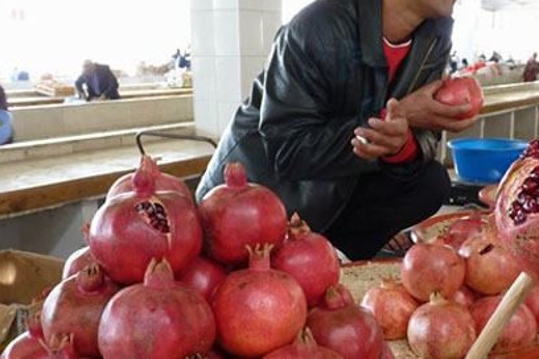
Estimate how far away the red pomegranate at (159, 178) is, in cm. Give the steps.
Edges: (105, 196), (193, 196)
Real span ≈ 13.8 cm
Apparent span = 193 − 105 = 88 px
Focal length ≈ 550 px
Depth = focal length × real span / apparent span = 550 × 13.8 / 88 = 86.2 cm
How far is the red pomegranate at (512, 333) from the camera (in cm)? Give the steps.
Edges: (475, 324), (537, 324)
Real span ≈ 12.2 cm
Apparent span = 537 − 475 = 62 px
Depth = focal length × real span / apparent span = 550 × 12.2 / 62 = 108.2 cm
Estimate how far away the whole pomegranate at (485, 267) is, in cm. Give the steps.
Edges: (464, 241), (505, 291)
Real span ≈ 14.4 cm
Apparent span = √((505 − 464)² + (291 − 241)²) = 65 px
Depth = focal length × real span / apparent span = 550 × 14.4 / 65 = 121.8 cm
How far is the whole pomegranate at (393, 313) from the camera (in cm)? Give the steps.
Edges: (368, 289), (405, 337)
Real span ≈ 13.0 cm
Apparent span = √((405 − 368)² + (337 − 289)²) = 61 px
Depth = focal length × real span / apparent span = 550 × 13.0 / 61 = 117.2 cm
